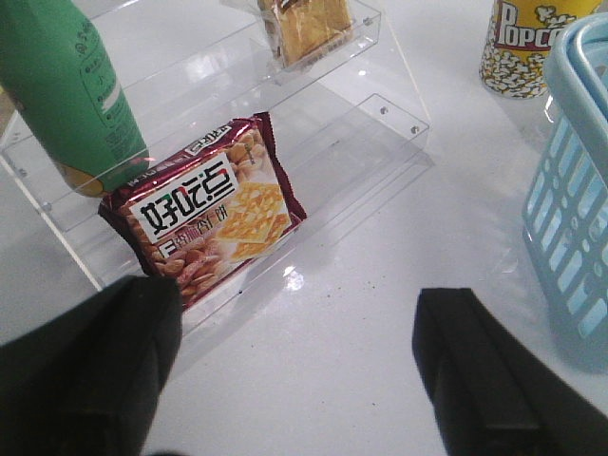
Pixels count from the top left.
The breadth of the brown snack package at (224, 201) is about 13.6 centimetres.
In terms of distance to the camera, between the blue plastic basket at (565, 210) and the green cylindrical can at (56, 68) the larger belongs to the blue plastic basket.
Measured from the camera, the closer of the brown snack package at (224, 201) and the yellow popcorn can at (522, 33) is the brown snack package.
